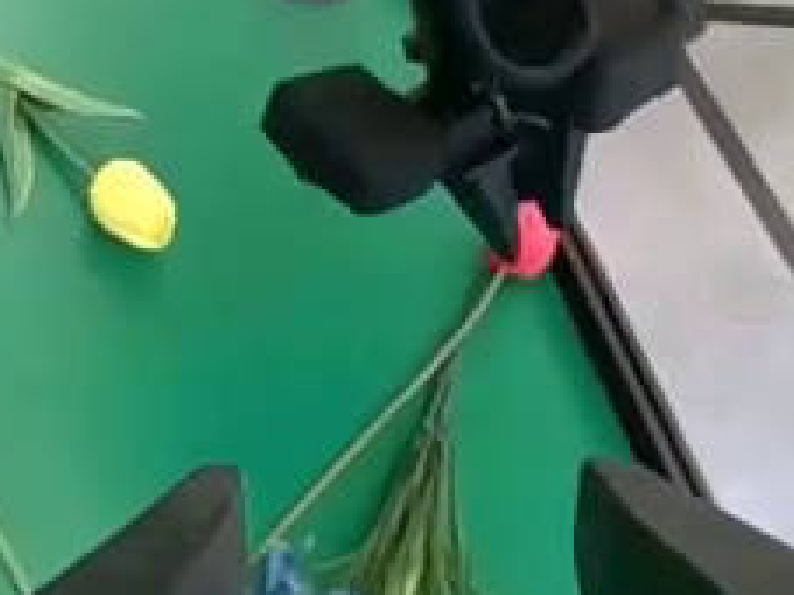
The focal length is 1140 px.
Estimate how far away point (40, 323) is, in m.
0.540
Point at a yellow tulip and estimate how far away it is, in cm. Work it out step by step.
Location: (134, 208)
Opposite edges: (98, 172), (170, 243)
Span in the image = √((170 - 98)² + (243 - 172)²) = 101 px
True span ≈ 5.0 cm
Distance = focal length · true span / span in the image = 1140 · 5.0 / 101 = 56.4 cm
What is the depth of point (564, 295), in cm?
64.7
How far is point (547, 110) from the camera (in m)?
0.430
